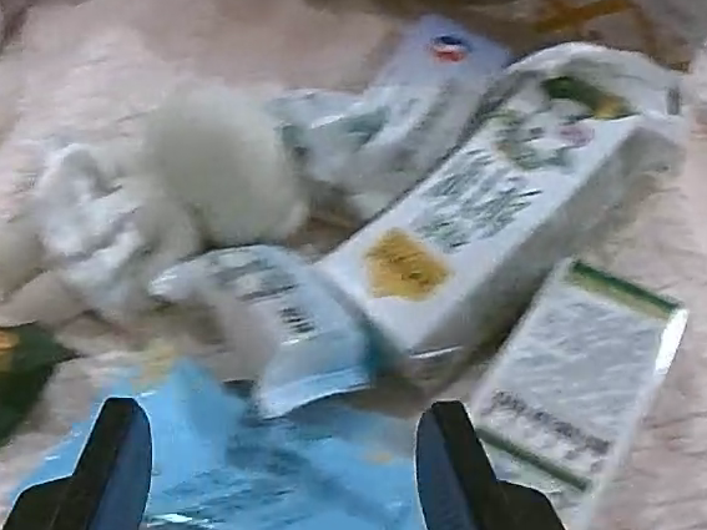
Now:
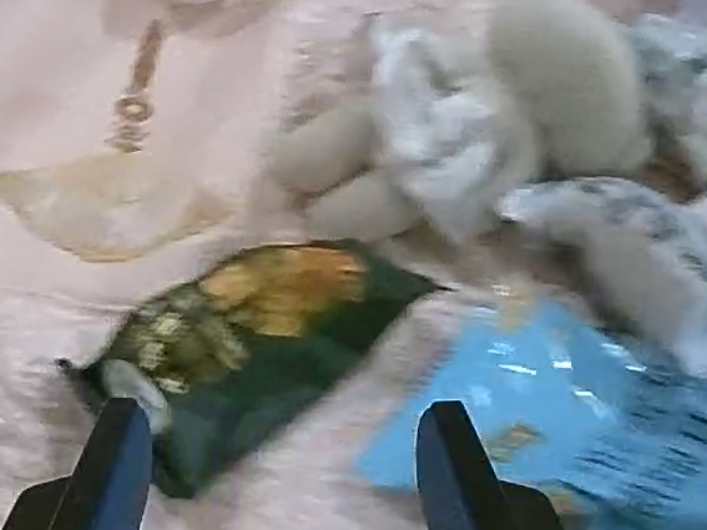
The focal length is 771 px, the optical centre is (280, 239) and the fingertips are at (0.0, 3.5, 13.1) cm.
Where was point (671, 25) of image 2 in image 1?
[331, 96]
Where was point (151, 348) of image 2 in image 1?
out of view
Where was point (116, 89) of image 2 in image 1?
out of view
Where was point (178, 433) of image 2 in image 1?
out of view
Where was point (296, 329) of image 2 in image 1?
out of view
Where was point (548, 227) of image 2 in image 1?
[186, 297]
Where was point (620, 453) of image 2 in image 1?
[209, 484]
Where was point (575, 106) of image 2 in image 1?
[215, 189]
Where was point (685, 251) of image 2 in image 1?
[288, 306]
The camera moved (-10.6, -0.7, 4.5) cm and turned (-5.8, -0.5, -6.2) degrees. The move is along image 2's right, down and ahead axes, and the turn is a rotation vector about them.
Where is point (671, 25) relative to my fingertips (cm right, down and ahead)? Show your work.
In image 1: (331, 96)
Lens distortion: too large to triangulate
Estimated depth: about 23.0 cm
Right of the camera: about 13.3 cm
Down from the camera: about -7.3 cm
From the fingertips = (right, down, depth) - fingertips = (13.3, -7.3, 23.0) - (0.0, 3.5, 13.1) = (13.3, -10.8, 9.9) cm
Would the fingertips close on that exact spot? no
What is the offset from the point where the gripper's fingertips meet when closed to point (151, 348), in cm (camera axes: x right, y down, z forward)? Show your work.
In image 1: out of view, so can't triangulate
Estimated depth: about 18.4 cm
Right of the camera = (x - centre x) * depth / focal length = (151 - 280) * 18.4 / 771 = -3.1 cm
Down from the camera = (y - centre y) * depth / focal length = (348 - 239) * 18.4 / 771 = 2.6 cm
From the fingertips = (right, down, depth) - fingertips = (-3.1, 2.6, 18.4) - (0.0, 3.5, 13.1) = (-3.1, -0.9, 5.3) cm
Would the fingertips close on that exact spot? no
